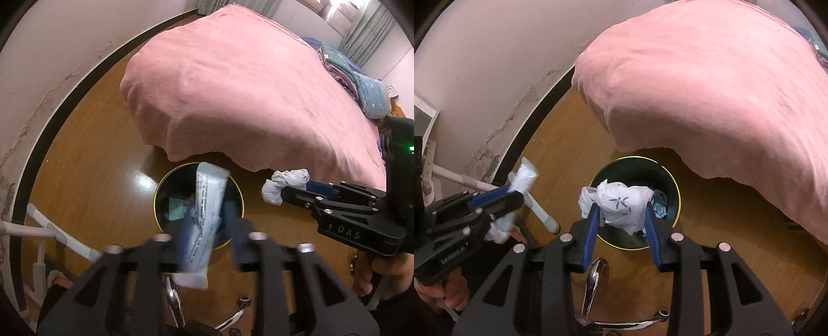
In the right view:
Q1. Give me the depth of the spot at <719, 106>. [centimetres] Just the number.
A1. 23.4

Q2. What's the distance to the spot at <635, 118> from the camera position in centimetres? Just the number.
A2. 32.9

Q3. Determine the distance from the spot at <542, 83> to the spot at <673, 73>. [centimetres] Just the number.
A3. 86.5

